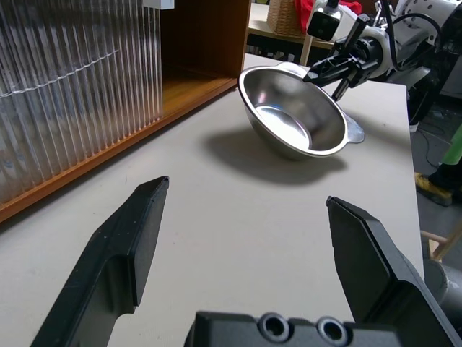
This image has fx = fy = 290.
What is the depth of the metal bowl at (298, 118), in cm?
34.1
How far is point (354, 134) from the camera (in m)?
0.396
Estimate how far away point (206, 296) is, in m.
0.189
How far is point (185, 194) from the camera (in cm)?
26.8
